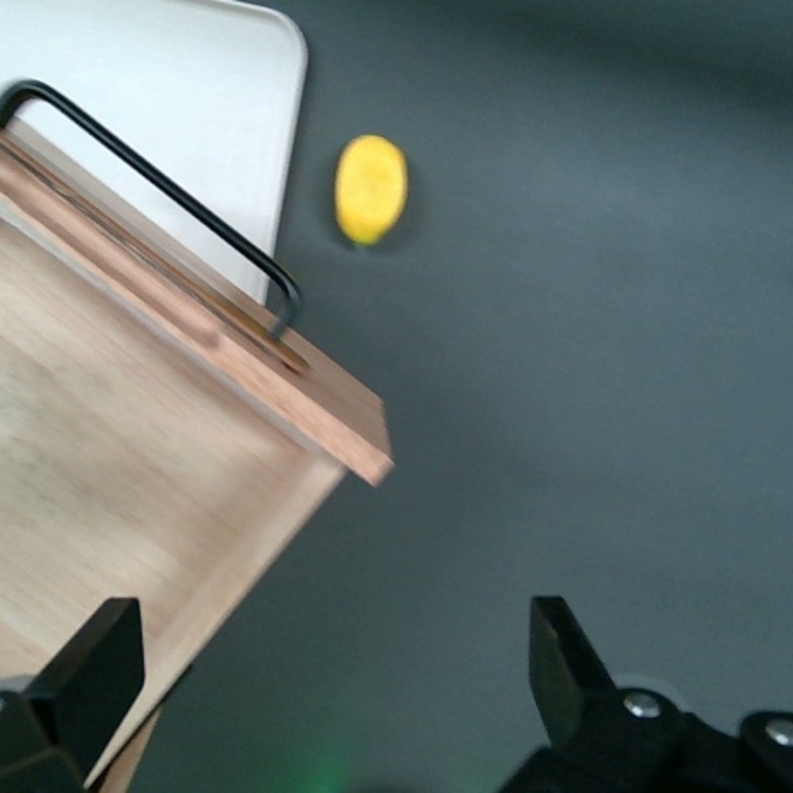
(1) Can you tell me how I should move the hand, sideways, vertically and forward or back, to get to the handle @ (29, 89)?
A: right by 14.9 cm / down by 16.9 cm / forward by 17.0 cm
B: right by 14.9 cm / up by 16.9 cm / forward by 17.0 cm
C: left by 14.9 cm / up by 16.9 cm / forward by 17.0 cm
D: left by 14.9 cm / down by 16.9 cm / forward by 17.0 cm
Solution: C
